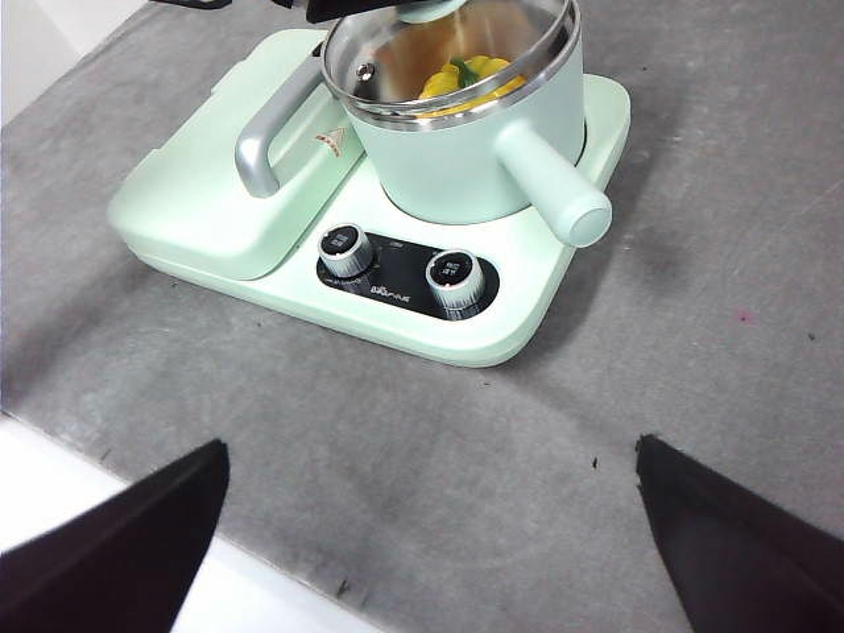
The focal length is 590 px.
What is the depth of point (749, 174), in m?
0.428
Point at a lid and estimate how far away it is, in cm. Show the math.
Location: (385, 56)
Endpoints: (323, 63), (547, 63)
Size in the image = 547 - 323 = 224 px
Physical size: about 14.1 cm
Distance = focal length * physical size / size in the image = 590 * 14.1 / 224 = 37.1 cm
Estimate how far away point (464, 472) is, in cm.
35.8
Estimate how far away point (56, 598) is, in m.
0.074
